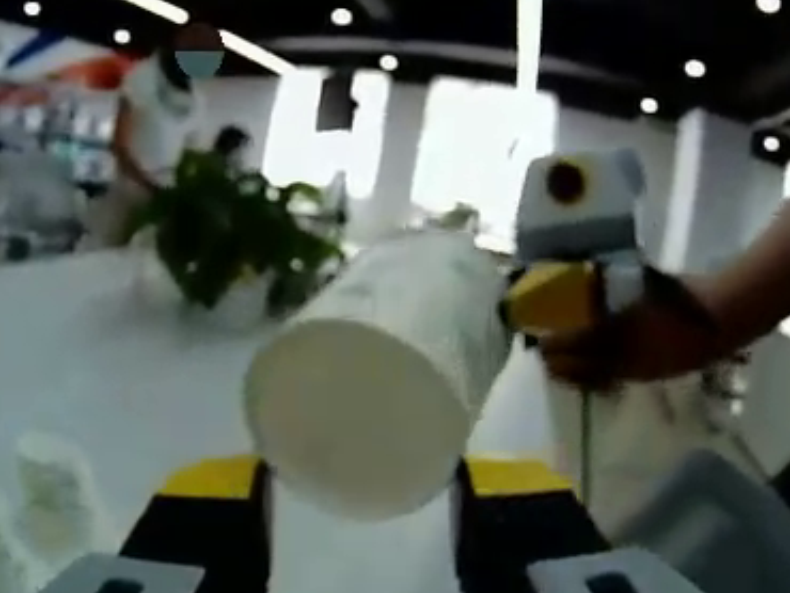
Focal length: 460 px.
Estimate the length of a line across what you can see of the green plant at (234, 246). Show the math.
True size ≈ 23.6 cm
Opposite edges: (216, 302), (259, 174)
Apparent size = sqrt((259 - 216)^2 + (302 - 174)^2) = 135 px
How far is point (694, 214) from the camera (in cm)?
363.6
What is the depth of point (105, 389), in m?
0.493
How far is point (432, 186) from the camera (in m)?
5.328
